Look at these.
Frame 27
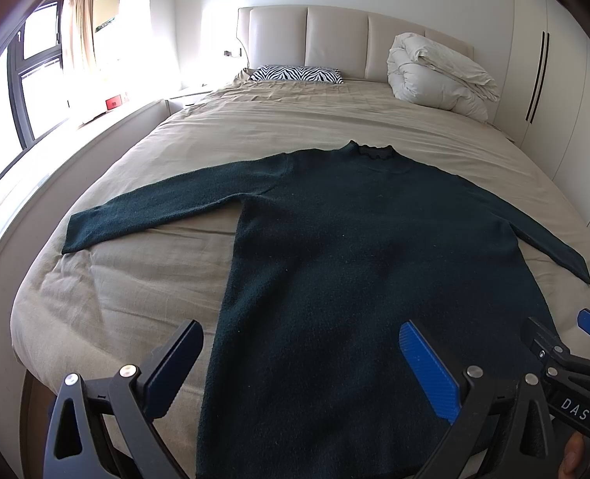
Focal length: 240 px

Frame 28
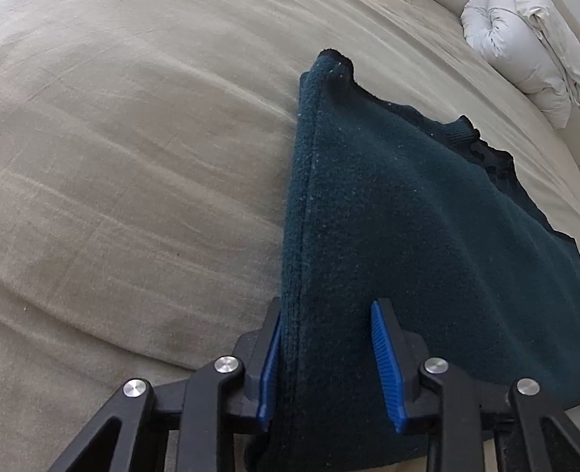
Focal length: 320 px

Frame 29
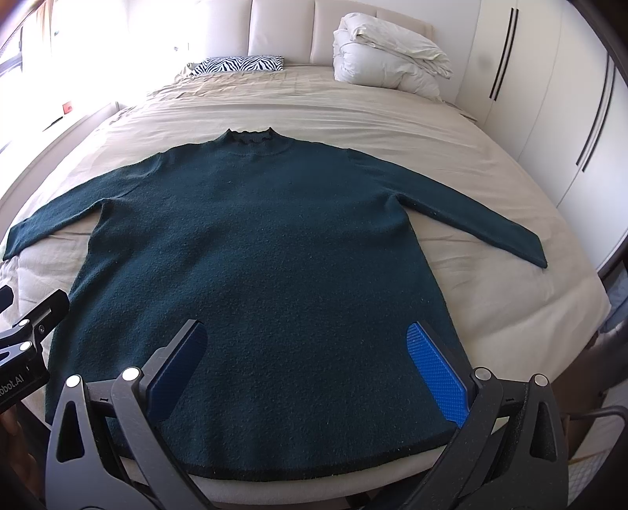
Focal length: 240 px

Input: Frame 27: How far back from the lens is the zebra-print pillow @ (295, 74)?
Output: Estimated at 127.3 centimetres.
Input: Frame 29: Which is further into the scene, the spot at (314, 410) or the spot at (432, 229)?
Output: My answer is the spot at (432, 229).
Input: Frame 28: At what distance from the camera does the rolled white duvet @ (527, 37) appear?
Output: Roughly 72.6 centimetres.
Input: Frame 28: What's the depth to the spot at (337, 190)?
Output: Maybe 14.8 centimetres.
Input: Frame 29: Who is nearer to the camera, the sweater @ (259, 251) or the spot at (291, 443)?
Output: The spot at (291, 443) is closest.
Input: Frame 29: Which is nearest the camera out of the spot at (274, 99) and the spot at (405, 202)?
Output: The spot at (405, 202), it seems.
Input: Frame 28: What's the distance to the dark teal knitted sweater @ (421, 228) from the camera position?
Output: The depth is 16.5 centimetres.
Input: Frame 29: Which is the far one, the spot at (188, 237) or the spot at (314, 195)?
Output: The more distant is the spot at (314, 195).
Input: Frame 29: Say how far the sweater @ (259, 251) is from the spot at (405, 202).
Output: 25.0 centimetres
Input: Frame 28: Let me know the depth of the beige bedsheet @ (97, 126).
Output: I'd say 12.0 centimetres.
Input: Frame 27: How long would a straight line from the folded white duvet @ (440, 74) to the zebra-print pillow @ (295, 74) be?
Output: About 88.2 centimetres.
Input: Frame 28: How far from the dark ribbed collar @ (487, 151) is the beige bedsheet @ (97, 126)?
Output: approx 35.6 centimetres
